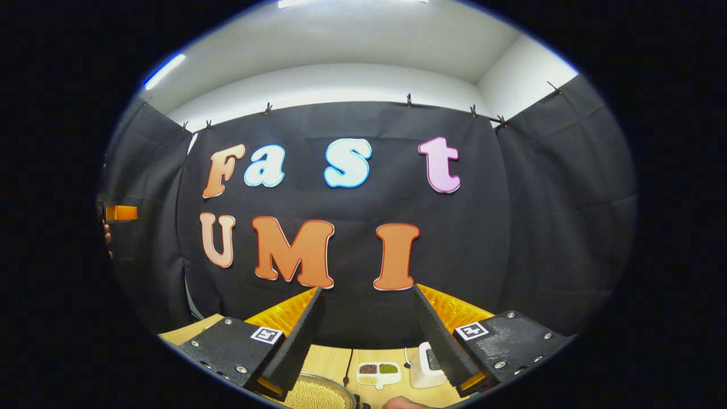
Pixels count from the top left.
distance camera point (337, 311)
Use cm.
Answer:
47.5 centimetres
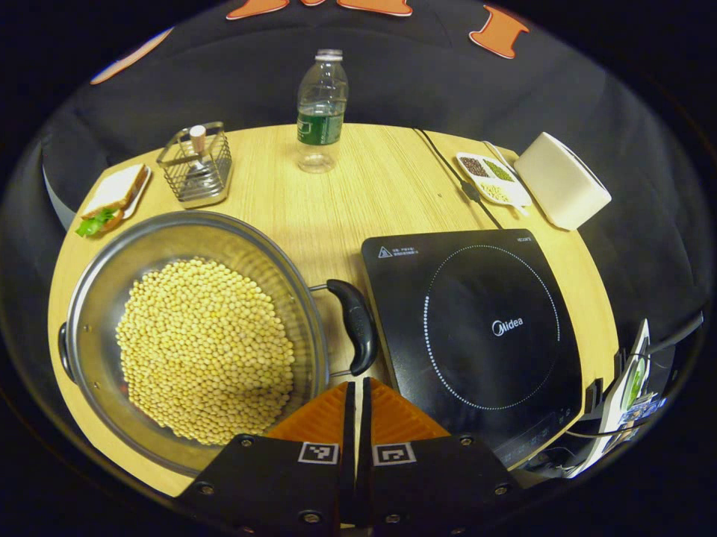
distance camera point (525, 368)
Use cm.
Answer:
17.6 centimetres
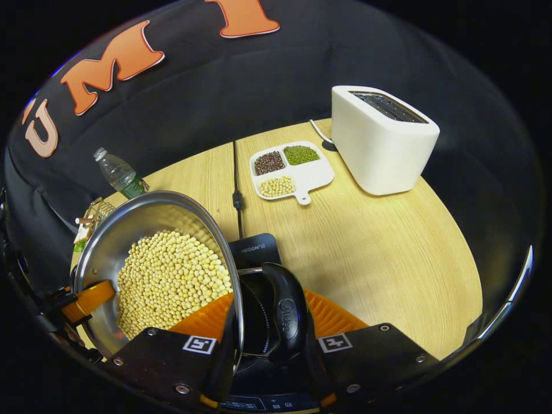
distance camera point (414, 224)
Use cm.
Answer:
21.4 centimetres
